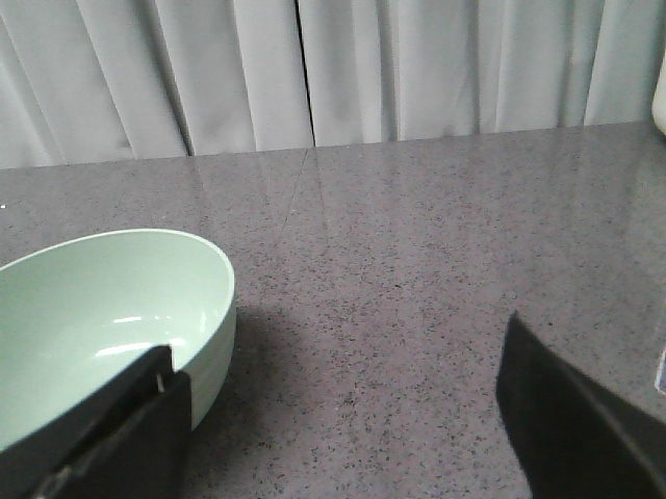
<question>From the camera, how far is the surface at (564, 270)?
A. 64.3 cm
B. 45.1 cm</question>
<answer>B.</answer>
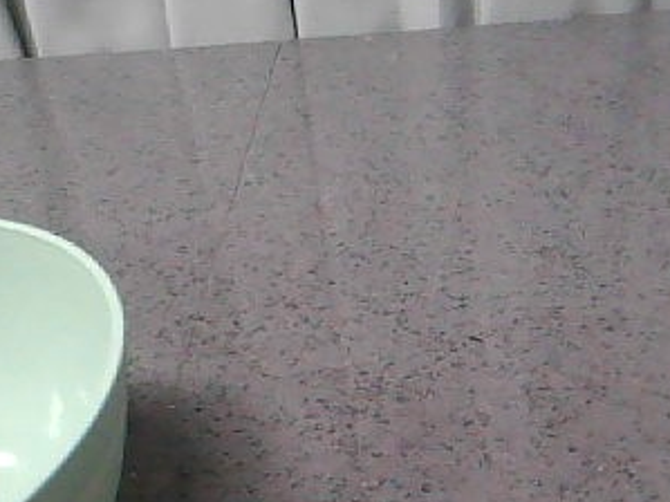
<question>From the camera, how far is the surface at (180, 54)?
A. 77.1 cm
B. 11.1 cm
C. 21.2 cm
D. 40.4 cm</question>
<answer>A.</answer>
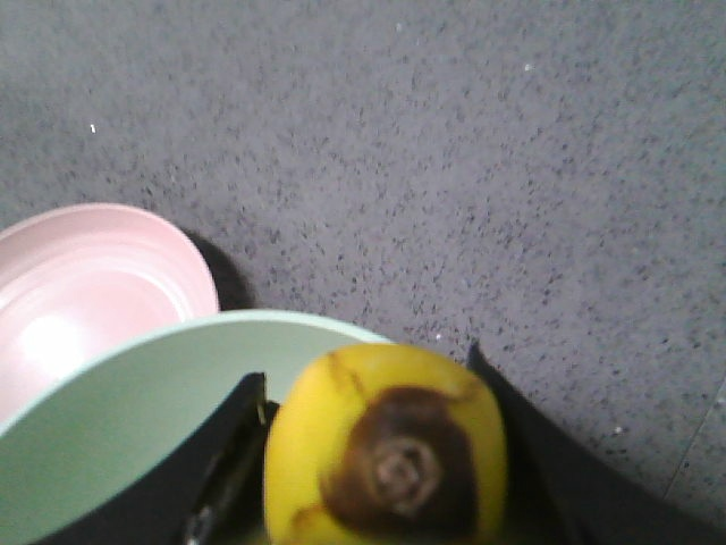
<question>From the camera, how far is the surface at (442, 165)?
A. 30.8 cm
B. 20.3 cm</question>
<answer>A.</answer>
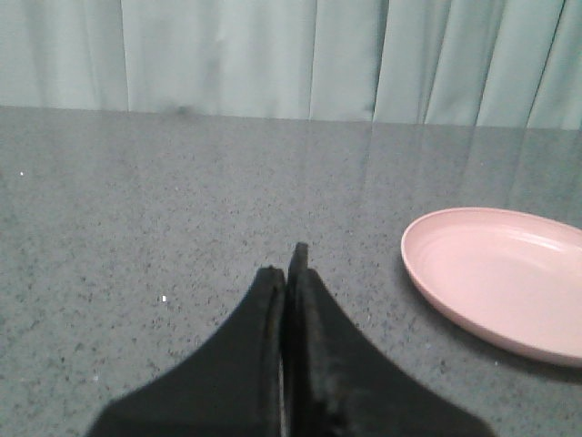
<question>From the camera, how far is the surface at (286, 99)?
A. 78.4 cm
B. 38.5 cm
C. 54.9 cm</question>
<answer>A.</answer>
